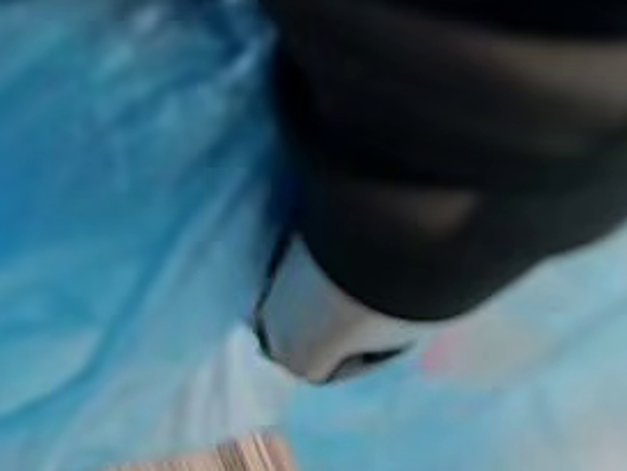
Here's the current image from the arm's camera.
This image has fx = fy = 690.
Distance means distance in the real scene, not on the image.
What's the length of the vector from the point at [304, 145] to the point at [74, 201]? about 0.042 m
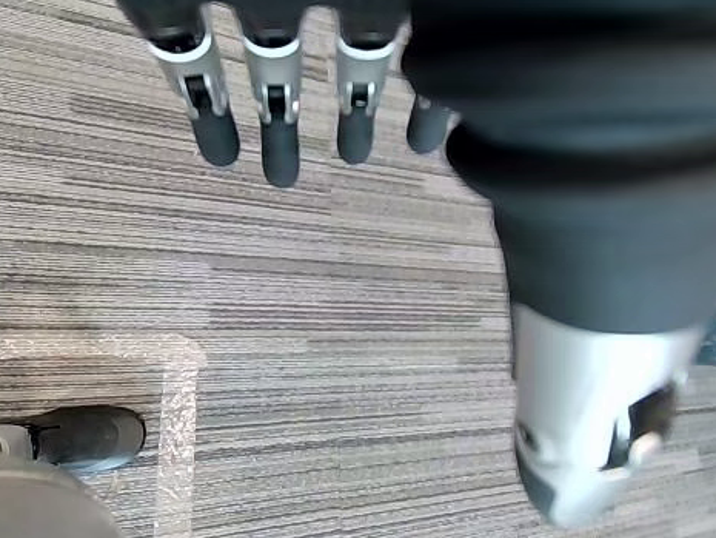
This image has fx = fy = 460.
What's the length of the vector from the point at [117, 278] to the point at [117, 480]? about 0.220 m
